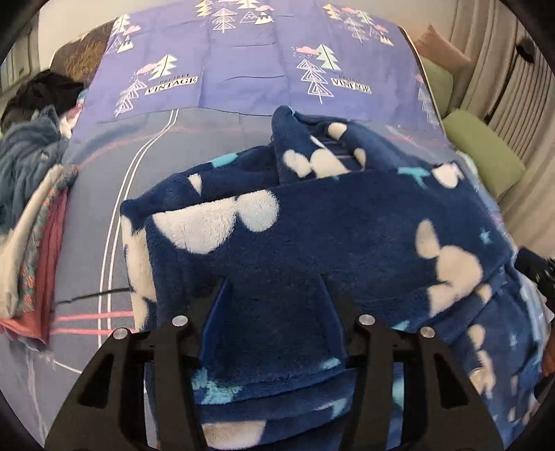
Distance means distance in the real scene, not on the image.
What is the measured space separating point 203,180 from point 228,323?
0.370 ft

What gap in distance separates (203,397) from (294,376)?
0.04 meters

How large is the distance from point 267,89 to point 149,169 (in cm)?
43.2

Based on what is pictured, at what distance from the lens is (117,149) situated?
0.30 m

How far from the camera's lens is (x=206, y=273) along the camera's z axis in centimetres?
11.3

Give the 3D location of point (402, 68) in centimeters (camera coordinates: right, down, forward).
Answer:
(58.7, -72.8, 64.9)

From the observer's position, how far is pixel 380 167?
0.21 metres

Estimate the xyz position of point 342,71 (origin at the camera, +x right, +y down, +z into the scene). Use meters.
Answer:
(0.241, -0.553, 0.589)

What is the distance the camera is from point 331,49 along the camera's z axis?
59.4 centimetres

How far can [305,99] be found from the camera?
1.715 ft

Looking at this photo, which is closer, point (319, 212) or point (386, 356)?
point (386, 356)

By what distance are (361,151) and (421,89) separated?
0.92 meters

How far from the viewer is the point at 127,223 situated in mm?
127

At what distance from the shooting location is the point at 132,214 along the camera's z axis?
13.1 cm

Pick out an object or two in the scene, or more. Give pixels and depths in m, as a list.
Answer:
- purple sheet (250, 69): 0.510 m
- dark blue fleece garment (312, 236): 0.132 m

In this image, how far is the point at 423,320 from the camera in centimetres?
9.7

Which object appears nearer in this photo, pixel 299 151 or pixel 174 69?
pixel 299 151

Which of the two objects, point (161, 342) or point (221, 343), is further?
point (221, 343)
